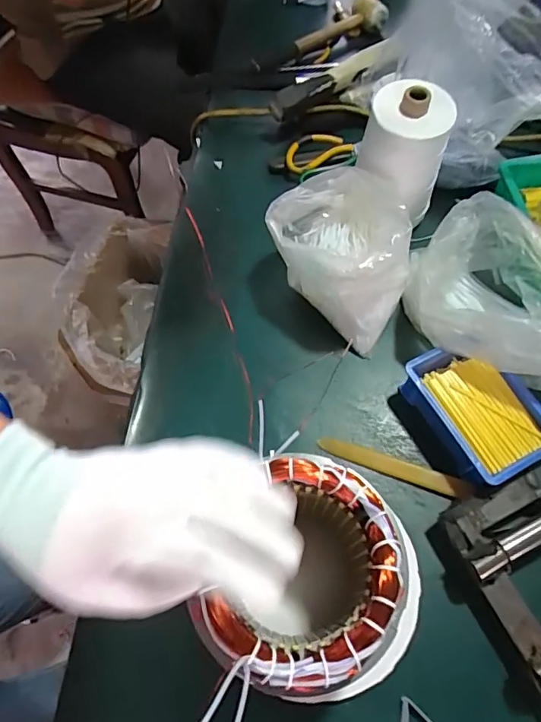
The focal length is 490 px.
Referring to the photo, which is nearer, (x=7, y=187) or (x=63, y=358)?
(x=63, y=358)

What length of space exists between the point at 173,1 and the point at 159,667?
4.331 ft

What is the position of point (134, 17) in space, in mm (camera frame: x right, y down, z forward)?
(-307, -772, 1094)

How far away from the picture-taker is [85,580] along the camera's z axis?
0.841 feet

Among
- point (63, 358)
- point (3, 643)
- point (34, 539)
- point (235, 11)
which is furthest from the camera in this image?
point (63, 358)

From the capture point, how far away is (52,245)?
1654 millimetres

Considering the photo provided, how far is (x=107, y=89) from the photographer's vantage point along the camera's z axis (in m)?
1.053

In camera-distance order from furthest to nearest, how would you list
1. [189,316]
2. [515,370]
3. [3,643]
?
[3,643] > [189,316] > [515,370]

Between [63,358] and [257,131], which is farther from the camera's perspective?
[63,358]

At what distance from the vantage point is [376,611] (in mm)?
303

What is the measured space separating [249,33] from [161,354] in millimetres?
742

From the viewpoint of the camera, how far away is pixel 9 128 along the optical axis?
1.304 meters

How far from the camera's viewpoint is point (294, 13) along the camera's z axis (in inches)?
35.95

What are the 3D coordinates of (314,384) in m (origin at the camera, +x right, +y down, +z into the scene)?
(0.051, 0.027, 0.567)

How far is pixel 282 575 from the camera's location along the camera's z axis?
0.853 ft

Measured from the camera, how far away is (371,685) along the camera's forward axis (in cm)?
42.1

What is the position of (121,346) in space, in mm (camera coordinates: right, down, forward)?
(-354, -35, 1157)

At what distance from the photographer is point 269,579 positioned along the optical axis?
0.836 feet

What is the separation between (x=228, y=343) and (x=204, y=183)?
27.0 centimetres

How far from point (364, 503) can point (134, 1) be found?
1.192m

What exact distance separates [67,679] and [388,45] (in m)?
0.892

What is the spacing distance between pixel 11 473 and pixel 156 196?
1.750 metres
